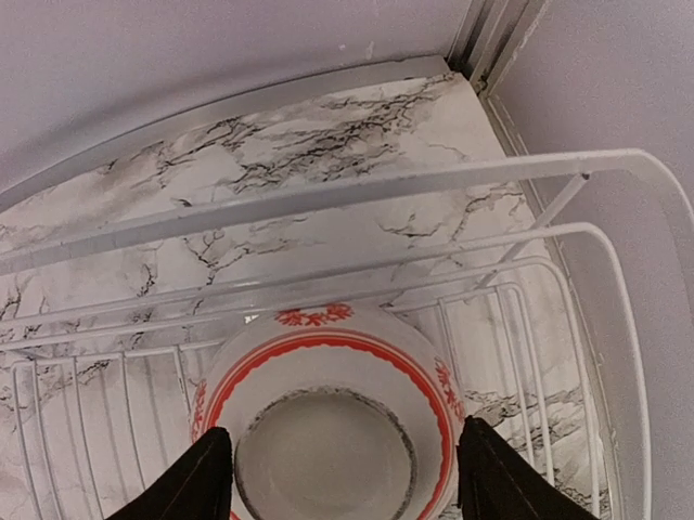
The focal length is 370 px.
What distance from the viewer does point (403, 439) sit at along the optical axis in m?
0.088

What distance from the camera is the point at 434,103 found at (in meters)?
0.215

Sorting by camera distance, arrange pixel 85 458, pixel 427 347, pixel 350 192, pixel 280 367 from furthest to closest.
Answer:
1. pixel 85 458
2. pixel 427 347
3. pixel 280 367
4. pixel 350 192

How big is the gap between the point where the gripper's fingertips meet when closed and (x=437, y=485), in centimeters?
3.6

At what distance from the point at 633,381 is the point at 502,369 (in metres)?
0.094

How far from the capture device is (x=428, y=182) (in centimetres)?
7.6

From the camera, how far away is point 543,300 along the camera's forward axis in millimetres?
186

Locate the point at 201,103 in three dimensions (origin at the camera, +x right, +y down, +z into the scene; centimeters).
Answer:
(-8.5, -9.6, 21.0)

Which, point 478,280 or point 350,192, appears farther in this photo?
point 478,280

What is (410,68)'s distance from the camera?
0.233 meters

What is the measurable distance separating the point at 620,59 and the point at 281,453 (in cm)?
23.1

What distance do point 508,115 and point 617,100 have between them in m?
0.098

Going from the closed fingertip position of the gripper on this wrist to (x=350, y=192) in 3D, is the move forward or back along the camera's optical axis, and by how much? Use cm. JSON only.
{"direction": "back", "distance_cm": 2.0}

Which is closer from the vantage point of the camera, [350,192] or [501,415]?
[350,192]

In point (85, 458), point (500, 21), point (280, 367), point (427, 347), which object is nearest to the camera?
point (280, 367)

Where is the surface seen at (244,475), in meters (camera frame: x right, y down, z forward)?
(-0.024, 0.057, 0.084)

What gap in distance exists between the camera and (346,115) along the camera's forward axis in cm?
21.0

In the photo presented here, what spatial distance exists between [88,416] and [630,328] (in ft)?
0.837

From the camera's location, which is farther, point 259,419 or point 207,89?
point 207,89

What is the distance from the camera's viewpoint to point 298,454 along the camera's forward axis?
0.285 feet

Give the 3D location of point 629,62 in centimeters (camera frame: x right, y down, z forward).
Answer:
(15.1, -10.1, 13.3)

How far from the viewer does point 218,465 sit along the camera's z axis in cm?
8.3

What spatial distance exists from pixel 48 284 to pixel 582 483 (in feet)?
1.118

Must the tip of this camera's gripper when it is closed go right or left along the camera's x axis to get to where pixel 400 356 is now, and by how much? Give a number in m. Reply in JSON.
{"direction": "right", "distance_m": 0.019}

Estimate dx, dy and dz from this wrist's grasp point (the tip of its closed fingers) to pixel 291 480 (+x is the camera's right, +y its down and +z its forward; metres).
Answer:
(-0.013, 0.006, -0.008)

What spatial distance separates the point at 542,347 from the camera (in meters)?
0.180

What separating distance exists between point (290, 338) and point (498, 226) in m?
0.140
